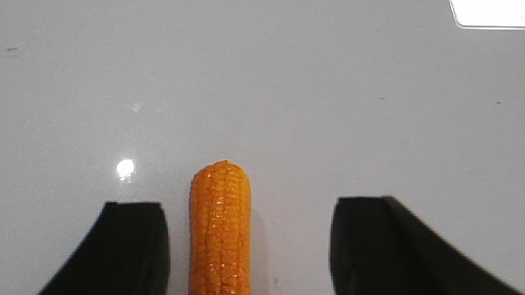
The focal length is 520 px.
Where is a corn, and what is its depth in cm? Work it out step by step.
Pixel: (219, 188)
Edges: (191, 261), (249, 262)
Size in pixels = √((249 - 191)² + (262 - 261)²) = 58 px
True size ≈ 3.6 cm
Distance from the camera = focal length × true size / size in pixels = 520 × 3.6 / 58 = 32.3 cm
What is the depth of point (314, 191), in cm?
40.1
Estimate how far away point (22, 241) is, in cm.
38.0
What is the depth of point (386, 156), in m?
0.418
